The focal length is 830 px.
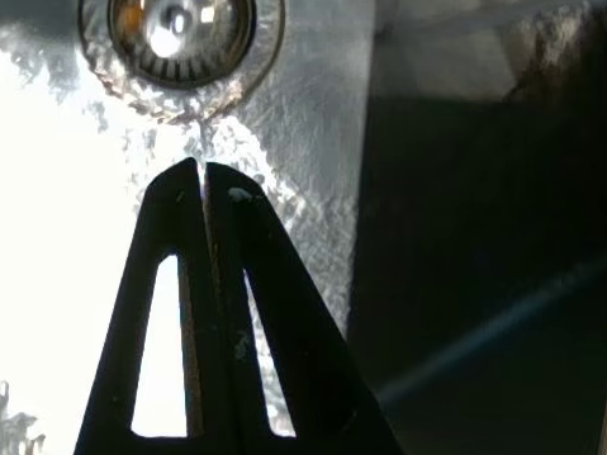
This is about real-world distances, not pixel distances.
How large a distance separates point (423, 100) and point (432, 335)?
142 millimetres

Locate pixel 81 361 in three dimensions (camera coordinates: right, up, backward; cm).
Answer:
(-12.4, -7.6, -44.9)

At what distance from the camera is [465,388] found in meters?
0.507

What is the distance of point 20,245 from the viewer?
42.4 centimetres

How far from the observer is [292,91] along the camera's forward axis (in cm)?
47.0

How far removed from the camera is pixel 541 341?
0.516 m

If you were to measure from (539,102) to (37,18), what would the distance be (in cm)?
30.3

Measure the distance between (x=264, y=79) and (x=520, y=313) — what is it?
0.218 meters

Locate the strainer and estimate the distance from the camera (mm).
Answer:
(183, 14), 437 mm

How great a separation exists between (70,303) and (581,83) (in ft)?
1.096

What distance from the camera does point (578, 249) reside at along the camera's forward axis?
1.807ft

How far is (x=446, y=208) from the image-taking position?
1.708 ft

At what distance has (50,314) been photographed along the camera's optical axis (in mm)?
437

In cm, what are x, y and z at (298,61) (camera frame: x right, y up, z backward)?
(-0.4, 9.3, -46.8)

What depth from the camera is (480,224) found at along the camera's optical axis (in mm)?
529
